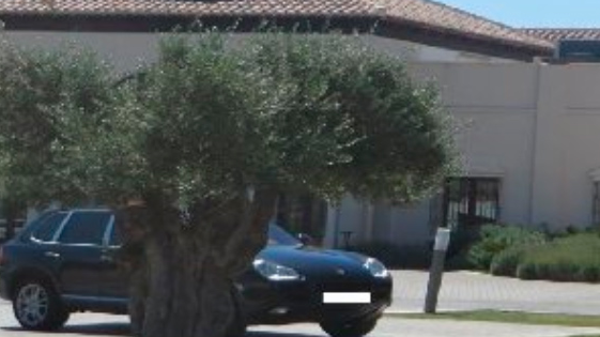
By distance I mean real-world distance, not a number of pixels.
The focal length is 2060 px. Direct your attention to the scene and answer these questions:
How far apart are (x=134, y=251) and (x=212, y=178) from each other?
1672 millimetres

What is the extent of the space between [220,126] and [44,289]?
7700 millimetres

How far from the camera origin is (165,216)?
19.2 m

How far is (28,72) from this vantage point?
19.7m

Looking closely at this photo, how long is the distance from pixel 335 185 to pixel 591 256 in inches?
1004

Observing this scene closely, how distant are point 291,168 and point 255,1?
35.0 meters

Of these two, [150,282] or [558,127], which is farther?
[558,127]

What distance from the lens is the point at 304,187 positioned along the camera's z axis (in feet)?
61.3

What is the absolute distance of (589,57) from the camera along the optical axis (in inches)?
2612

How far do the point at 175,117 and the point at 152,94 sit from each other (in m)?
0.35

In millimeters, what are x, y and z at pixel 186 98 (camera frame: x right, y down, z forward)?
(-992, -608, 18085)

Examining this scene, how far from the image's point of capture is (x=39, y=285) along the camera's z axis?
82.4 feet

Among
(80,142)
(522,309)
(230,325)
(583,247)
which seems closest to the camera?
(80,142)

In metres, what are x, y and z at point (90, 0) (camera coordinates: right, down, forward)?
(-5.58, -4.47, 55.10)

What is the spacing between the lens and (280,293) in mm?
23126

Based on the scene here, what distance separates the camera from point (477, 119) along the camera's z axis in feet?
164

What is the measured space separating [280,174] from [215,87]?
991 millimetres

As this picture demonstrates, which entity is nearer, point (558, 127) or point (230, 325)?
point (230, 325)

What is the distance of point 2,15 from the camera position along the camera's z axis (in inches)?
2175

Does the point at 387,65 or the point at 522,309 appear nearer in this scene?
the point at 387,65

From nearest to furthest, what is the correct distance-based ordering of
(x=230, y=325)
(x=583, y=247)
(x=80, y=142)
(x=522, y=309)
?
1. (x=80, y=142)
2. (x=230, y=325)
3. (x=522, y=309)
4. (x=583, y=247)

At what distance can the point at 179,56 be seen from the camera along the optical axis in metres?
18.6

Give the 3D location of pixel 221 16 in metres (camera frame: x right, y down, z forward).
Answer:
(-1.94, -3.78, 51.46)
